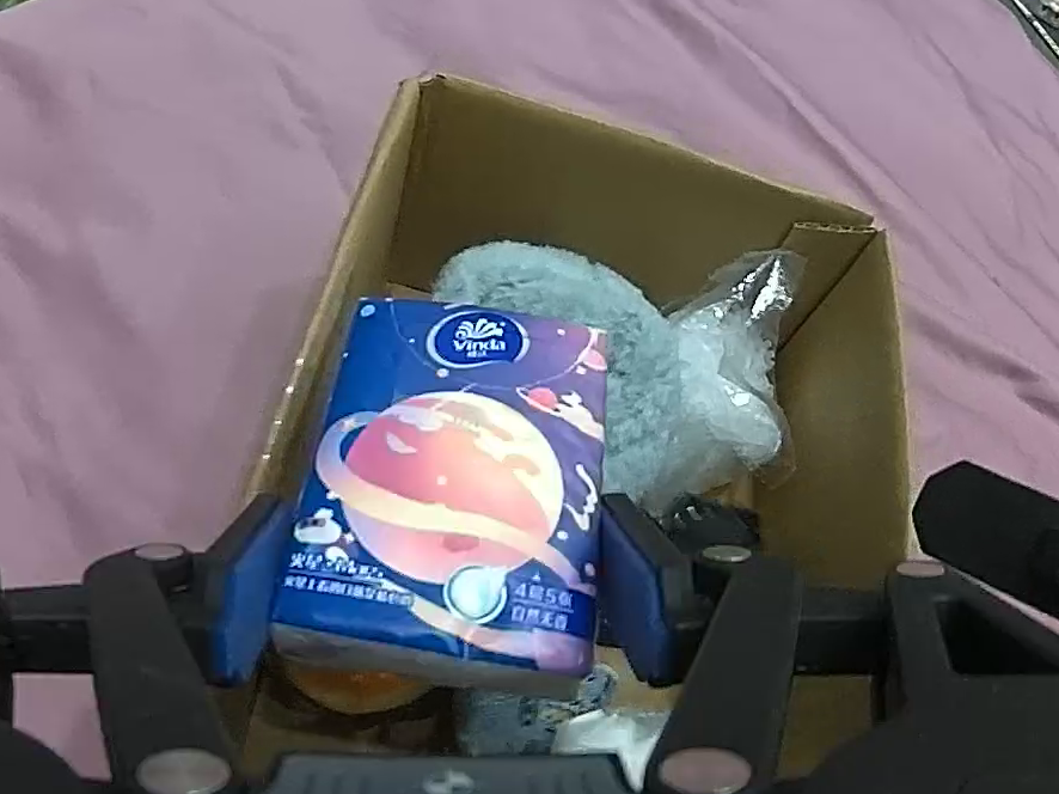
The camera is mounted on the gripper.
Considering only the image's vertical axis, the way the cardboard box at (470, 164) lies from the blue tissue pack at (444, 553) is up.
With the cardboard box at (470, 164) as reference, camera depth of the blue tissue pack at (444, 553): closer.
